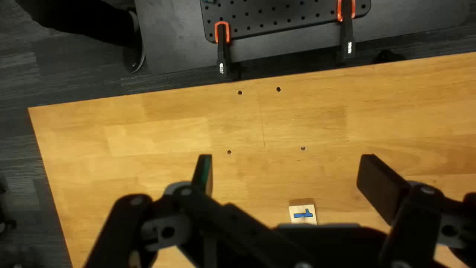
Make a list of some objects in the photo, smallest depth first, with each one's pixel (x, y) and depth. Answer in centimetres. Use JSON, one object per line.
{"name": "black orange clamp", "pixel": [222, 28], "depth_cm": 55.5}
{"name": "wooden block", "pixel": [302, 211], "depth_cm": 59.4}

